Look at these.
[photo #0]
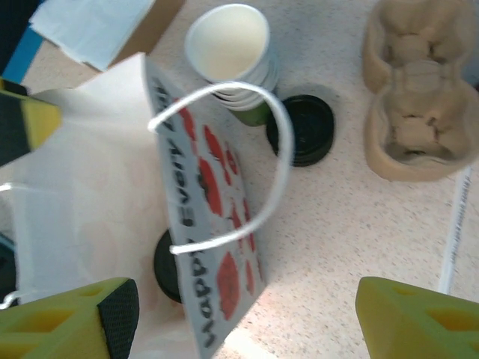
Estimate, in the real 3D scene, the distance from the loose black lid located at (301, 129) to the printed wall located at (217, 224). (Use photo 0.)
Close to 21.1 centimetres.
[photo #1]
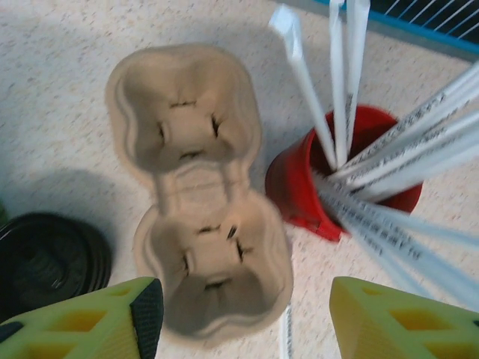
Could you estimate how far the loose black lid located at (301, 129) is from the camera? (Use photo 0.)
About 39.7 centimetres from the camera.
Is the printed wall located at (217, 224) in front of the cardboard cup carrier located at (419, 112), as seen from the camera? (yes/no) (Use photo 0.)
Yes.
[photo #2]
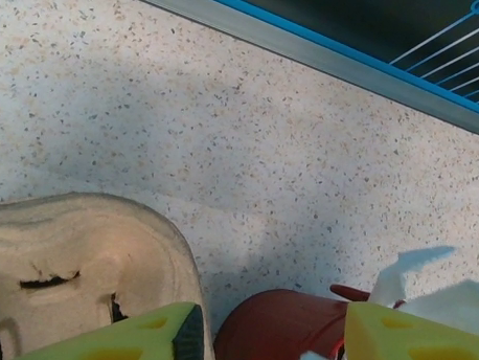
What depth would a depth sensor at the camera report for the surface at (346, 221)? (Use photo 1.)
It's roughly 20.5 centimetres from the lens.
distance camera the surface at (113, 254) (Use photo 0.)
It's 29.4 centimetres away.
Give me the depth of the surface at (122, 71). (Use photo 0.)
Approximately 20.5 centimetres.
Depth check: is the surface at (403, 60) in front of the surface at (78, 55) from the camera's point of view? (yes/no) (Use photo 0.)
Yes.
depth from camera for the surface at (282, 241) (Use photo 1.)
Approximately 20.8 centimetres.
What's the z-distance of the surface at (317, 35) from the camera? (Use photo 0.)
It's 45.8 centimetres away.
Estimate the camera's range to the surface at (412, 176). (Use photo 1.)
It's roughly 21.2 centimetres from the lens.
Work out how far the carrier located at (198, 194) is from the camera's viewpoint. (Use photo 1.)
Roughly 20.4 centimetres from the viewpoint.
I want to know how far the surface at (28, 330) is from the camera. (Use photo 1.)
The camera is 6.0 centimetres from the surface at (28, 330).
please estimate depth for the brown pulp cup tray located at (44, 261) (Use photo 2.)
The camera is 15.5 centimetres from the brown pulp cup tray located at (44, 261).
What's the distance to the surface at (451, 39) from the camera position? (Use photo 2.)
It's 30.6 centimetres away.
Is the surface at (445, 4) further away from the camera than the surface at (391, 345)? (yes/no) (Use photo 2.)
Yes.
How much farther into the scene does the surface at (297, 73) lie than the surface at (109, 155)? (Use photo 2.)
Looks like 5.7 centimetres.
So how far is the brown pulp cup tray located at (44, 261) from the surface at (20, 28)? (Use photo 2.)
Estimated: 15.7 centimetres.
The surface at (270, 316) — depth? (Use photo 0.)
About 40.2 centimetres.
